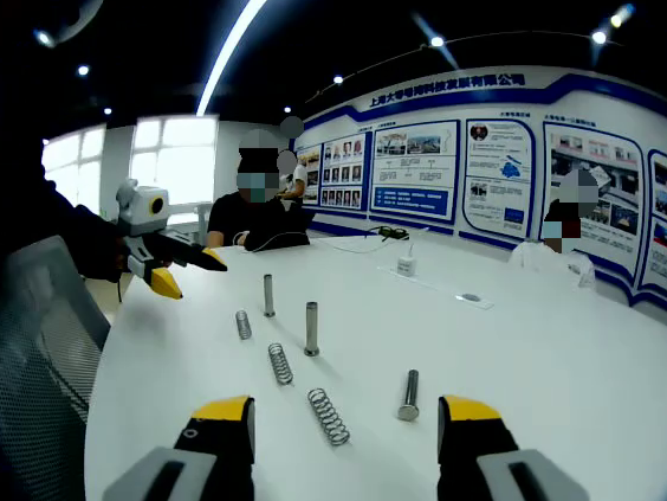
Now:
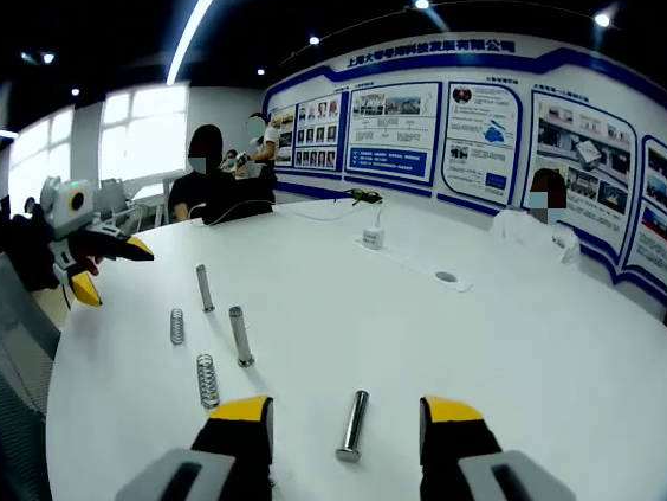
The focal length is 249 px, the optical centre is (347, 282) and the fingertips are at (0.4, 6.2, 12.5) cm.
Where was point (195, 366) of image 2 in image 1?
[267, 354]
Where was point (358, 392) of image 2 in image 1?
[411, 371]
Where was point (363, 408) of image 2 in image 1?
[415, 382]
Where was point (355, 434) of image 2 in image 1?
[412, 398]
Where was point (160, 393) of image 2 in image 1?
[232, 375]
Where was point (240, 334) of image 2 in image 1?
[312, 326]
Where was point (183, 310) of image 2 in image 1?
[247, 313]
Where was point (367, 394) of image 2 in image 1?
[417, 373]
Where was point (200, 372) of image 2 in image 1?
[272, 358]
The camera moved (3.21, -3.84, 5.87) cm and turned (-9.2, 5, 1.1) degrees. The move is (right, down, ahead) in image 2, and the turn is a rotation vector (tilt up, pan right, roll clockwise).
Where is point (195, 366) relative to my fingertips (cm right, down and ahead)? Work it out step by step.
In image 1: (267, 354)
Lens distortion: too large to triangulate
Estimated depth ≈ 19.0 cm
Right of the camera ≈ -14.0 cm
Down from the camera ≈ 7.8 cm
Offset = (right, down, depth) - fingertips = (-14.0, 7.8, 19.0) - (0.4, 6.2, 12.5) = (-14.4, 1.6, 6.5) cm
Between the fingers? no
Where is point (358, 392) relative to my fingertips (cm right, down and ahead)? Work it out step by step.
In image 1: (411, 371)
Lens distortion: small
With the camera's turn undone = (411, 371) rotated by (9.2, -5, -1.1) degrees = (387, 326)
Parallax in y = 326 - 392 = -66 px
Pixels from centre = 326 - 282 = 44 px
Depth = (focal length * move down - pixels from centre * move ahead) / parallax = (249 * (-3.84) - 44 * 5.87) / (-66) = (-956.16 - 258.28) / (-66) = -1214.44 / (-66) = 18.4 cm
Right of the camera ≈ 0.9 cm
Down from the camera ≈ 8.7 cm
Offset = (right, down, depth) - fingertips = (0.9, 8.7, 18.4) - (0.4, 6.2, 12.5) = (0.5, 2.5, 5.9) cm
Between the fingers? no
